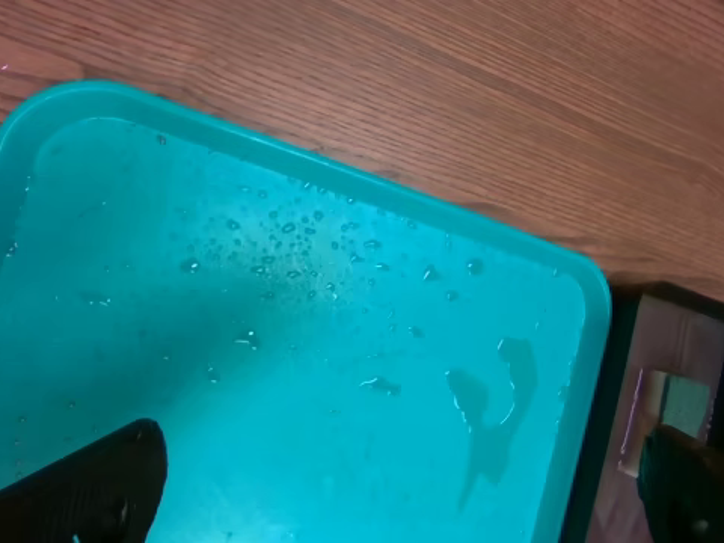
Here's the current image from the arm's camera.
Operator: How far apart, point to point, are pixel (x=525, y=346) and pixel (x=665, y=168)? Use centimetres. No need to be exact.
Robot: 22
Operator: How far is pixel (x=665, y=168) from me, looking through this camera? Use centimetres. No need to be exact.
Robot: 42
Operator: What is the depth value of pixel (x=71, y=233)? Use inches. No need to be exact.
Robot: 10
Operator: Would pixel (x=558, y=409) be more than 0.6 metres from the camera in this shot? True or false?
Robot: false
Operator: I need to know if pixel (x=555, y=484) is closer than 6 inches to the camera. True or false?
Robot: false
